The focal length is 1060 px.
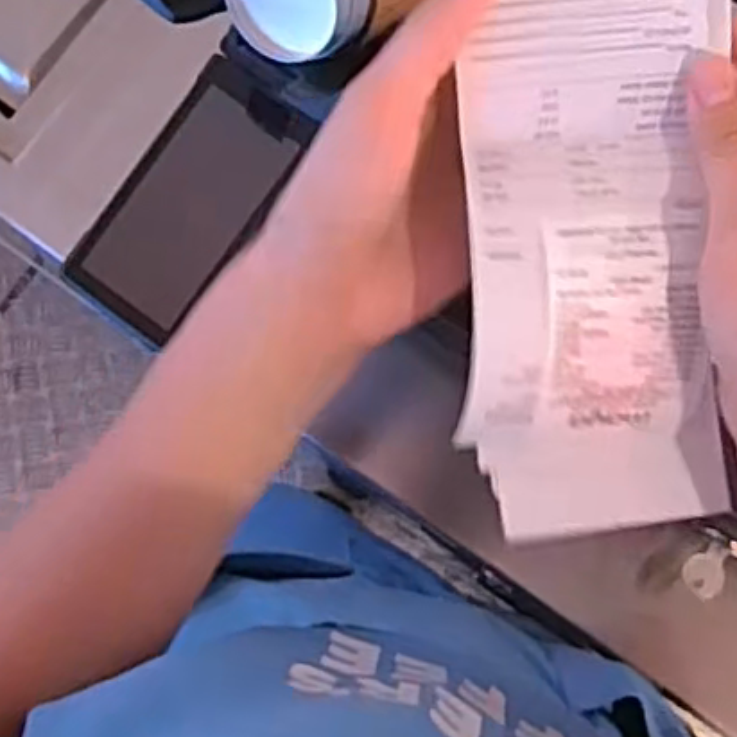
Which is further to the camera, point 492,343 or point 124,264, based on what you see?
point 124,264

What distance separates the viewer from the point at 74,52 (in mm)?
637

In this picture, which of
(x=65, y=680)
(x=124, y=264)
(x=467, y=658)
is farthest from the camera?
(x=124, y=264)

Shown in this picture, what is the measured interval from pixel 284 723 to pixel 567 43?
227mm

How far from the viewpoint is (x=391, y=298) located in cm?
35.8

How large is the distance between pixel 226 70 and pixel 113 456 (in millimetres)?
283

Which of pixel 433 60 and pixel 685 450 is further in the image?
pixel 685 450

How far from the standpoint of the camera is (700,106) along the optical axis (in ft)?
1.057

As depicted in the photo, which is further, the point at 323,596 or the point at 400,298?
the point at 323,596

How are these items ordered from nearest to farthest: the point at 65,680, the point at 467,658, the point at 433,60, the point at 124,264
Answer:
the point at 433,60, the point at 65,680, the point at 467,658, the point at 124,264

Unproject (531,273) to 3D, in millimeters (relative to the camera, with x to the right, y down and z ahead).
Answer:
(50, -29, 323)

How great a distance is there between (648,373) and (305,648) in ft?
0.534

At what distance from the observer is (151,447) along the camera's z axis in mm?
361

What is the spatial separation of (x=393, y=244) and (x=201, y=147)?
267 mm

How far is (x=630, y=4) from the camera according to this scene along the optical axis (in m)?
0.326

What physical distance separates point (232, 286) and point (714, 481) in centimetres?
18.0

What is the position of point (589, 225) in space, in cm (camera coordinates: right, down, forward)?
(6.8, -4.4, 32.4)

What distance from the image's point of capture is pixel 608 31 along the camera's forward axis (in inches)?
12.91

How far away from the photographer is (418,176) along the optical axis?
13.95 inches

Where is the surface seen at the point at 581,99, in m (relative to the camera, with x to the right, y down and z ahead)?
(0.069, -0.087, 0.335)

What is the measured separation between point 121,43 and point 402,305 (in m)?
0.361

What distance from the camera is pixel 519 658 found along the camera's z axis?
50.9 centimetres

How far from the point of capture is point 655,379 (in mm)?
343
